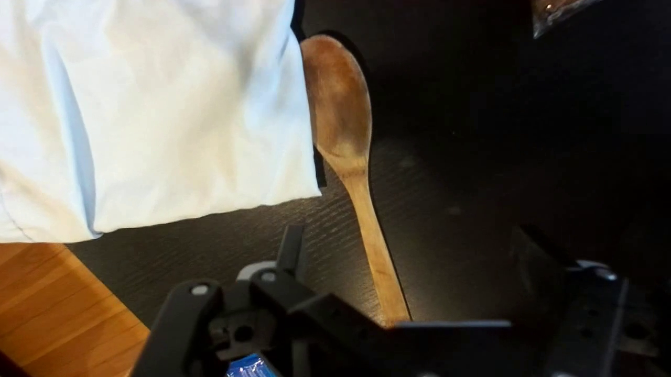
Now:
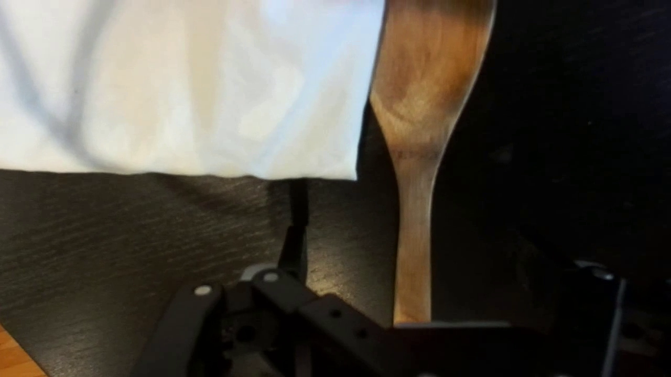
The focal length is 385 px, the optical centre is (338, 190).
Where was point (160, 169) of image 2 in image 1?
[214, 211]
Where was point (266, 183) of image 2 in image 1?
[274, 207]
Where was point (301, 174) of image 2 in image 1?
[289, 198]
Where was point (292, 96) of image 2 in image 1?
[272, 160]
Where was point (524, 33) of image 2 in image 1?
[393, 95]
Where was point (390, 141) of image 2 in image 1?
[335, 169]
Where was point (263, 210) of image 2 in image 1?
[277, 223]
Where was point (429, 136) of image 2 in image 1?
[356, 162]
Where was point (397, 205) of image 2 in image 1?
[353, 205]
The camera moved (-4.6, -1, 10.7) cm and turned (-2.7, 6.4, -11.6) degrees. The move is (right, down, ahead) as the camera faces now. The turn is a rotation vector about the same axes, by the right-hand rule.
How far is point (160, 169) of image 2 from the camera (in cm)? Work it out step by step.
Match in image 1: (214, 211)
Lens distortion: small
With the camera's turn undone = (214, 211) rotated by (2.7, -6.4, 11.6) degrees = (165, 163)
Disparity in y = 163 - 169 = -6 px, too small to triangulate
Depth by eye ≈ 13.2 cm
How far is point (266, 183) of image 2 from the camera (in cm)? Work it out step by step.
Match in image 1: (274, 207)
Lens distortion: small
With the camera's turn undone = (274, 207) rotated by (2.7, -6.4, 11.6) degrees = (229, 171)
Disparity in x = 229 - 266 = -37 px
Pixels from centre = 229 - 338 = -109 px
Depth = (focal length × move right - pixels from centre × move ahead) / disparity = (385 × (-4.6) - (-109) × 10.7) / (-37) = (-1771 - (-1166.3)) / (-37) = -604.7 / (-37) = 16.3 cm
